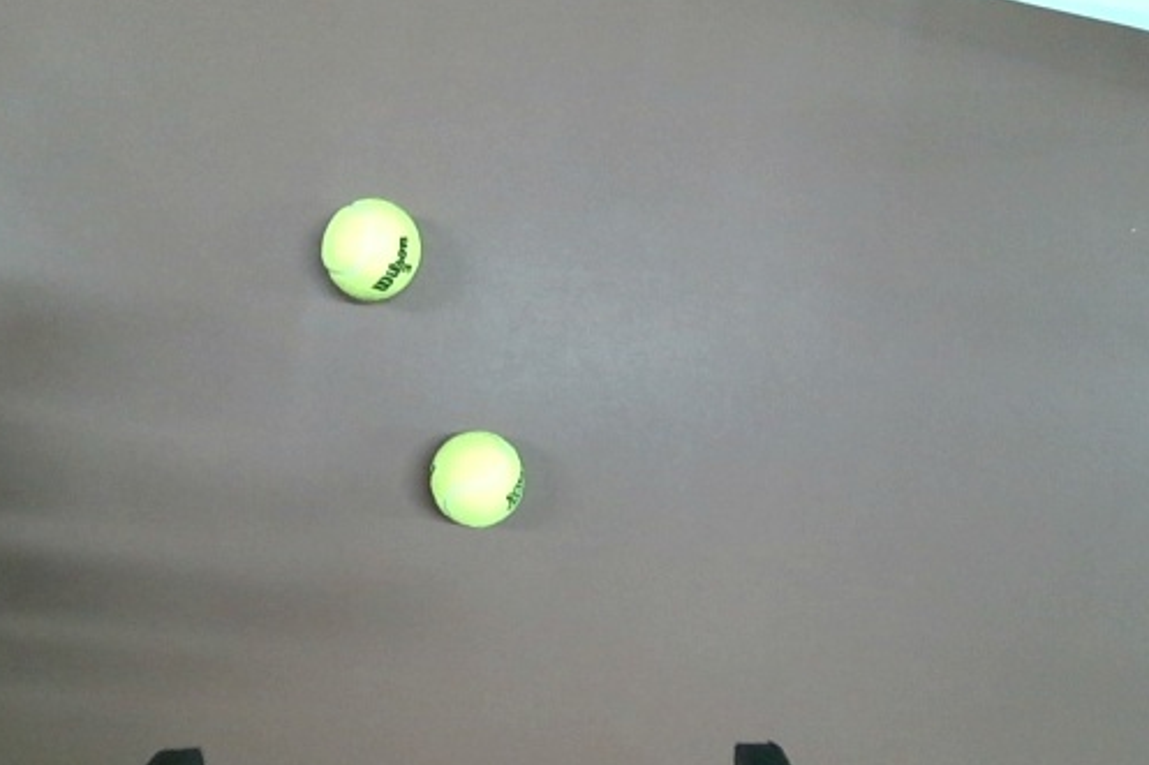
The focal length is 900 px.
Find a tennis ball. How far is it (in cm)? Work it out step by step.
Location: (373, 241)
Endpoints: (350, 204), (395, 295)
Size in the image = sqrt((395 - 350)^2 + (295 - 204)^2) = 102 px
Real size ≈ 6.7 cm
Distance = focal length * real size / size in the image = 900 * 6.7 / 102 = 59.1 cm
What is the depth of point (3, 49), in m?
0.615
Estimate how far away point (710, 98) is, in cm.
68.0
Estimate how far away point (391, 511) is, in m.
0.670
